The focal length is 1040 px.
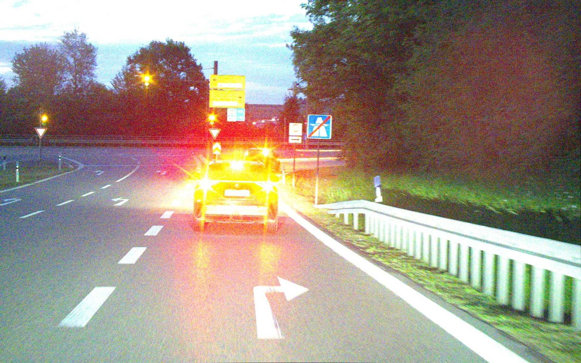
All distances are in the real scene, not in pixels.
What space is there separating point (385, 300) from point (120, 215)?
1752 centimetres

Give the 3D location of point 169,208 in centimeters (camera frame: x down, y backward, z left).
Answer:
(94, -3156, 364)

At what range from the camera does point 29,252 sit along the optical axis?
17.5 m

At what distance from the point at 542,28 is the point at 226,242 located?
284 inches

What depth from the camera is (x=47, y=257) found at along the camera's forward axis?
16660mm

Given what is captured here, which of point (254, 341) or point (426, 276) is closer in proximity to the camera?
point (254, 341)

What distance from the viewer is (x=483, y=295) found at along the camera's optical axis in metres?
13.0

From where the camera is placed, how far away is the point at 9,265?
15348 millimetres

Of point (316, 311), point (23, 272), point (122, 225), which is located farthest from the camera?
point (122, 225)

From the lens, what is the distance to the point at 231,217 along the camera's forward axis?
2135 cm

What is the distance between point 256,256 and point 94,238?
4621mm

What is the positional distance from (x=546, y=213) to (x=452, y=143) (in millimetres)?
13664

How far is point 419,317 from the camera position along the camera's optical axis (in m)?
10.6

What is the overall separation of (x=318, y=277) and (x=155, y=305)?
3.65 meters

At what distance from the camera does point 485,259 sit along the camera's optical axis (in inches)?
539

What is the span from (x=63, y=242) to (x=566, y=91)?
9.52 metres

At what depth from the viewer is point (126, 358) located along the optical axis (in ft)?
26.6

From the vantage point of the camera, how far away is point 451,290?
13.4 m

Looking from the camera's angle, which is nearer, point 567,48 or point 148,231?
point 567,48

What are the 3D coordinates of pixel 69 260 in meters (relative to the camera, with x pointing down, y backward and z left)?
(1.29, -16.21, 3.43)

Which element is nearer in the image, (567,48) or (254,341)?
(254,341)

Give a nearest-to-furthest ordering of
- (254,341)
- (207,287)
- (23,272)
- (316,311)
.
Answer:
1. (254,341)
2. (316,311)
3. (207,287)
4. (23,272)

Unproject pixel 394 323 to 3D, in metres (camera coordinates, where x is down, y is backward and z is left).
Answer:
(1.42, -10.16, -1.04)
